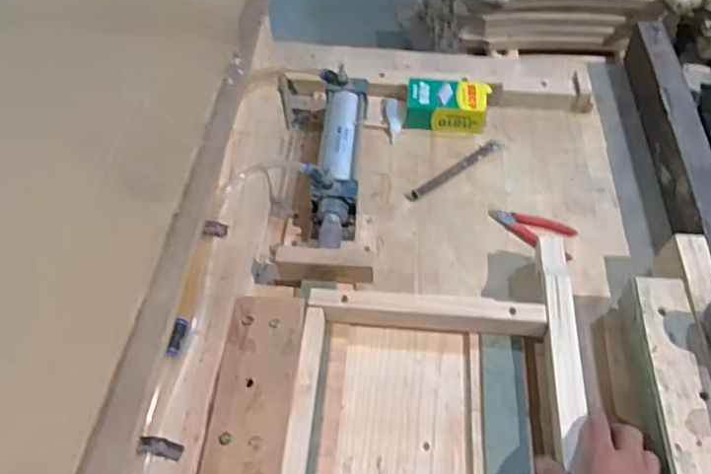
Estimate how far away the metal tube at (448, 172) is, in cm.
87.1
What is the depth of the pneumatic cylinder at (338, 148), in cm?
81.2
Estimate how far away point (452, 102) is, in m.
0.887
